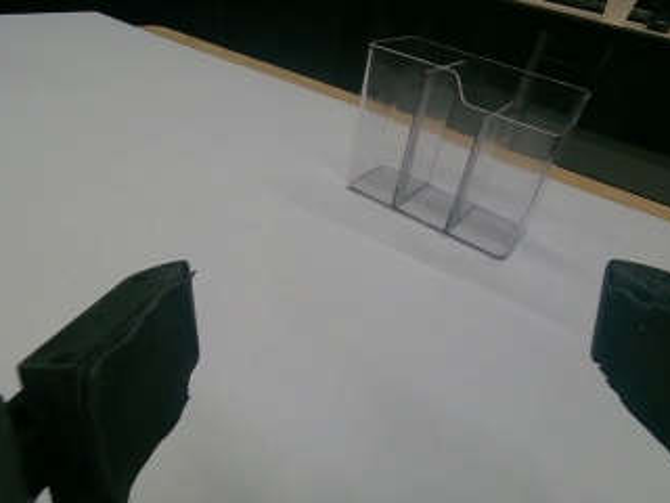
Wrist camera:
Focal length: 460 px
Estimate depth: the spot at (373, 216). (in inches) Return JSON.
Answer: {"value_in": 12.2}
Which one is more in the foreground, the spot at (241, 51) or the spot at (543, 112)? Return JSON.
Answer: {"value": "spot at (543, 112)"}
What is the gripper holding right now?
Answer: Nothing
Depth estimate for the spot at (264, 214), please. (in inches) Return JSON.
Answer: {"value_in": 11.4}
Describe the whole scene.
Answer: A clear plastic holder with dividers inside stands on a white surface that has a light brown edge behind it. Two dark gripper fingers reach in from the lower left and right, and the background is mostly dark.
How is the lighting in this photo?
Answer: The lighting is rather dim, with the white surface looking greyish and the background very dark.
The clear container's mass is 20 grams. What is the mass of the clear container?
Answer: 20 grams
